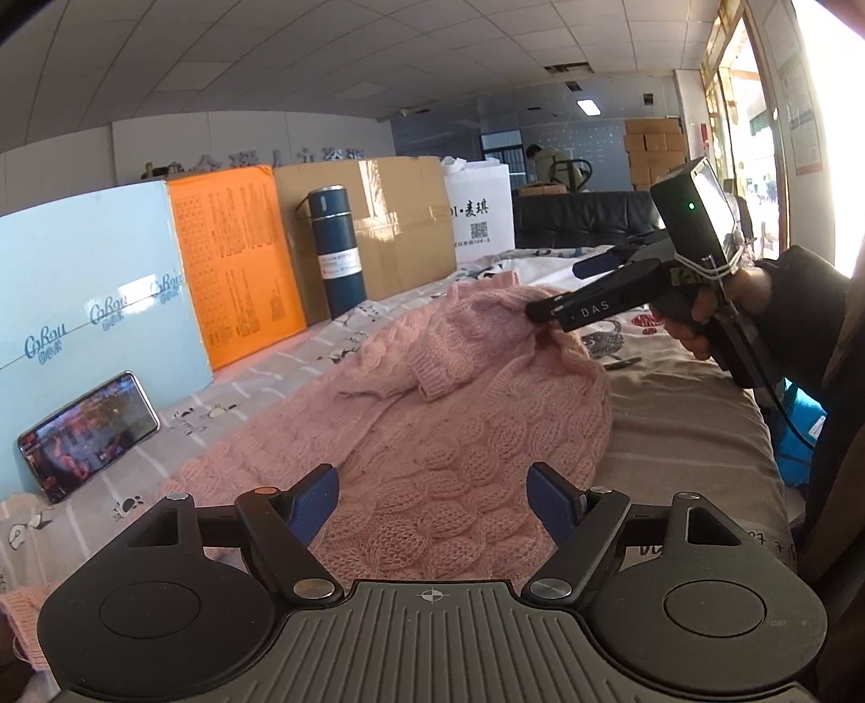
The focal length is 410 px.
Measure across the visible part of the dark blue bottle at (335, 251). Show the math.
Real size ≈ 6.1 cm
Edges: (318, 255), (357, 247)
Size in pixels = √((357 − 318)² + (255 − 247)²) = 40 px
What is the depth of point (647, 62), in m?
3.157
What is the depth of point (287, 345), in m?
0.581
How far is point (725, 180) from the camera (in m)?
3.152
